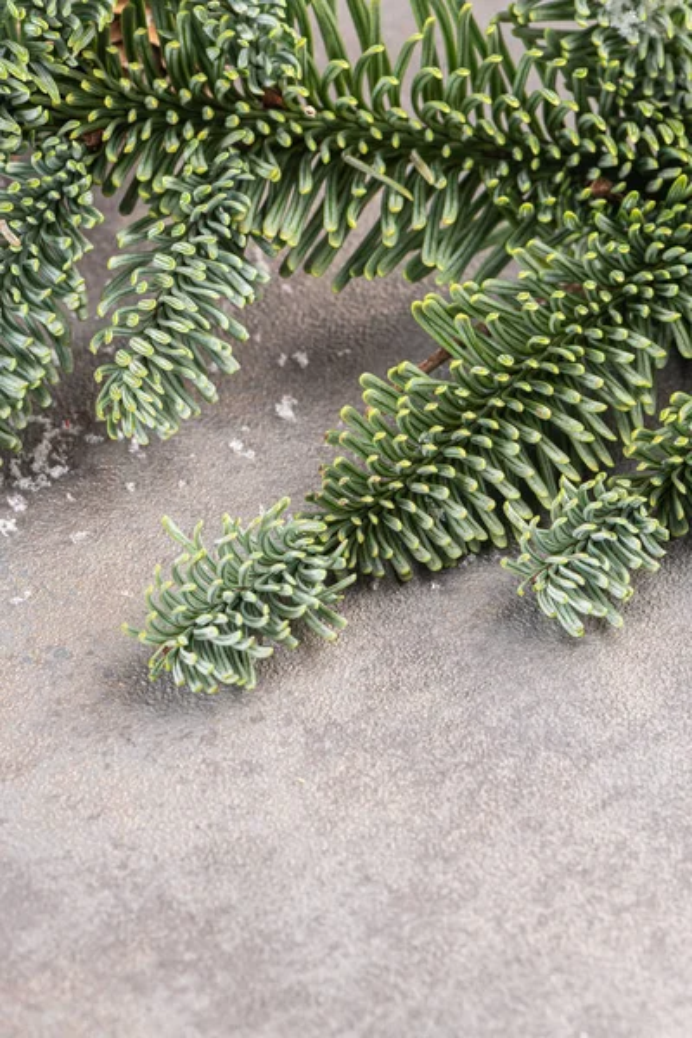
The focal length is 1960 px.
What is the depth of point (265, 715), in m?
0.480
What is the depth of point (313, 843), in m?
0.458
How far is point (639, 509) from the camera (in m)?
0.482
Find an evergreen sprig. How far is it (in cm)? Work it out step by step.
Pixel: (175, 303)
Endpoints: (134, 435), (224, 154)
Apparent size = sqrt((224 - 134)^2 + (435 - 154)^2) = 295 px
True size ≈ 7.5 cm
Distance from the camera = focal length * true size / apparent size = 1960 * 7.5 / 295 = 49.8 cm
